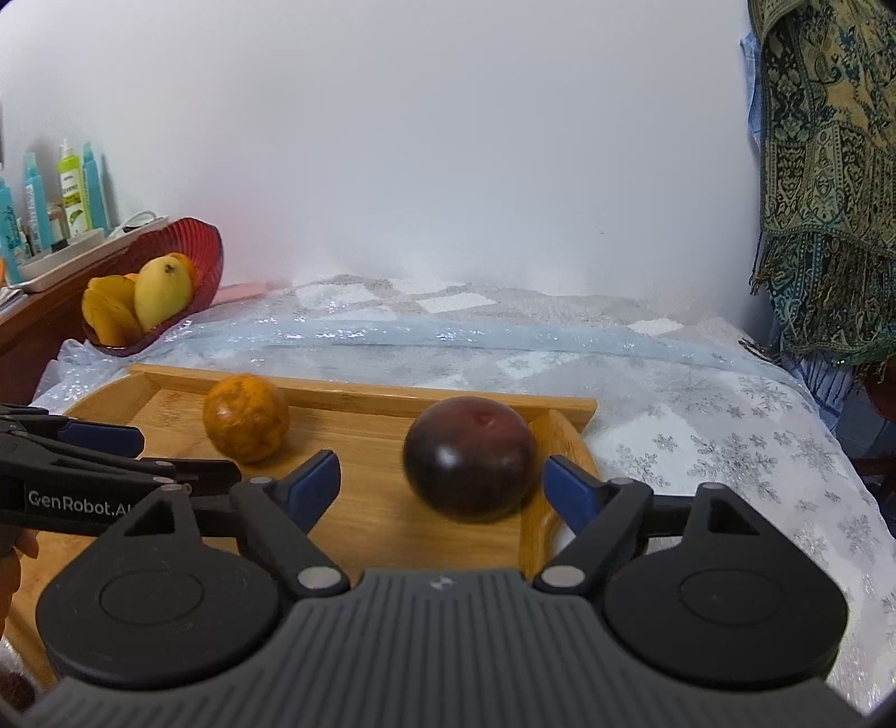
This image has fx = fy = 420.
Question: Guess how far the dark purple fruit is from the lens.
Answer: 17.6 cm.

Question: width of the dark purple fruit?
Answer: 6.4 cm.

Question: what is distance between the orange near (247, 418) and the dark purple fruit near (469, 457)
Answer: 12.3 cm.

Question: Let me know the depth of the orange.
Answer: 20.8 cm.

